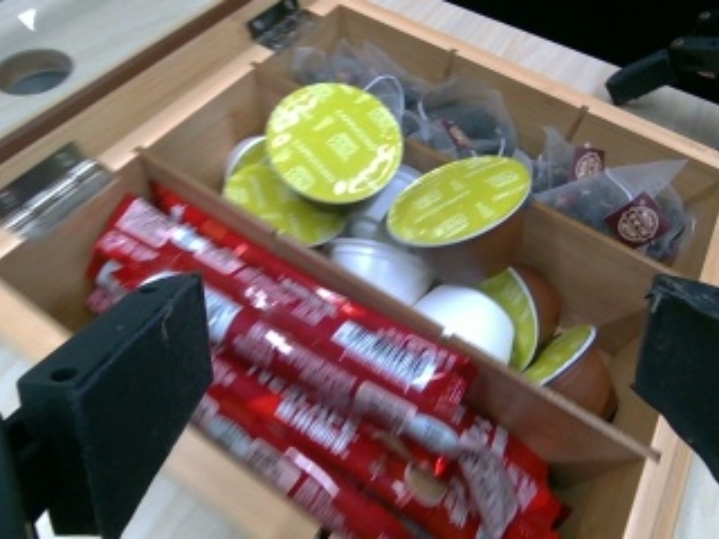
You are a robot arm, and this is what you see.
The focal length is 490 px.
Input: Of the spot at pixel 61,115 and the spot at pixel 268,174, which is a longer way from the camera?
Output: the spot at pixel 268,174
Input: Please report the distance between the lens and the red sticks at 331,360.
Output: 0.146 m
